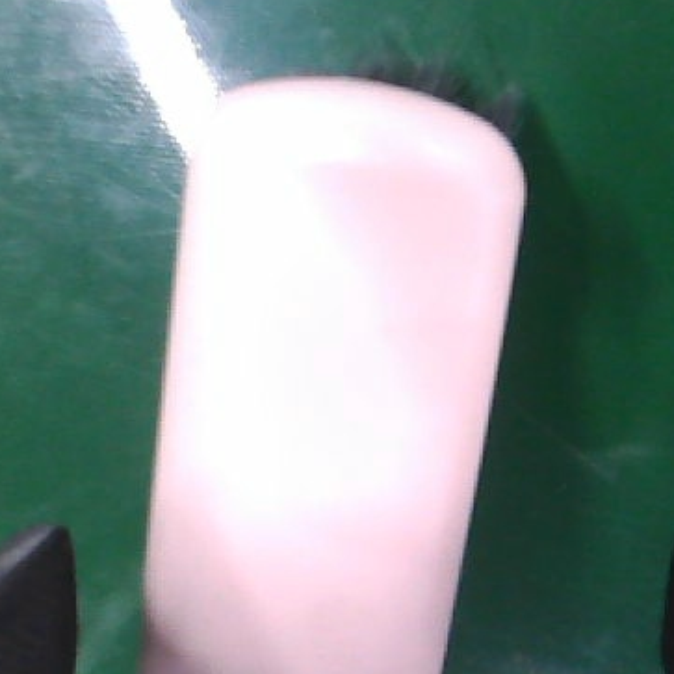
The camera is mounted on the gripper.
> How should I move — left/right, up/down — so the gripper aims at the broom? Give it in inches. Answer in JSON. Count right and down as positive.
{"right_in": -0.2, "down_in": -0.9}
